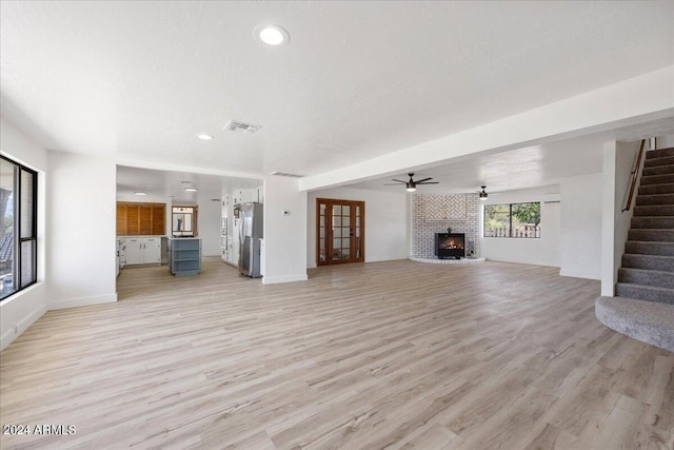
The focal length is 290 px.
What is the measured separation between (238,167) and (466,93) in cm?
431

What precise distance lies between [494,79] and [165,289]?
249 inches

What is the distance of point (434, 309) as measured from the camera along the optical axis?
176 inches

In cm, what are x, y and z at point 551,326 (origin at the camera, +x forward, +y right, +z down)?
(369, 271, 128)

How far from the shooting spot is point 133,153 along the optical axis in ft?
14.8

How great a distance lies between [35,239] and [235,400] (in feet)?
14.1

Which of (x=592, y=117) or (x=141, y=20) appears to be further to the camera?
(x=592, y=117)

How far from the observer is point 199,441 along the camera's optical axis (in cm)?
173

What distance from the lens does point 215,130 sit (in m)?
3.46

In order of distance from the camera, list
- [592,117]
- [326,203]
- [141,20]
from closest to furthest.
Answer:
[141,20] < [592,117] < [326,203]

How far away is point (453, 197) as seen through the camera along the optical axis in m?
11.0

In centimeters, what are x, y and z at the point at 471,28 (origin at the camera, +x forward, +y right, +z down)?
(166, 76, -112)

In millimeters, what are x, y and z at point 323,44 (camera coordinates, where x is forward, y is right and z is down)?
(1808, -82, -1116)

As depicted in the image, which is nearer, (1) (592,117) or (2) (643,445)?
(2) (643,445)

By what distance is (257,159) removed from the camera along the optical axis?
4.95 metres

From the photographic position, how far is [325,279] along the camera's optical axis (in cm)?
693

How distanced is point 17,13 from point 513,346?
4.54m

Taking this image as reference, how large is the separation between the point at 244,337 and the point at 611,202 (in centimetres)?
553

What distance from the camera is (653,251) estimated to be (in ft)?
14.7

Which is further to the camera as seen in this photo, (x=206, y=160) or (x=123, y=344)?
(x=206, y=160)

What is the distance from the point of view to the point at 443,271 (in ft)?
27.1

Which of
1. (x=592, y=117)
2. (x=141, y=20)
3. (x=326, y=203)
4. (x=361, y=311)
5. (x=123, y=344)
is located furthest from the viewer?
(x=326, y=203)

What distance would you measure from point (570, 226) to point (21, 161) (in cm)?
1039
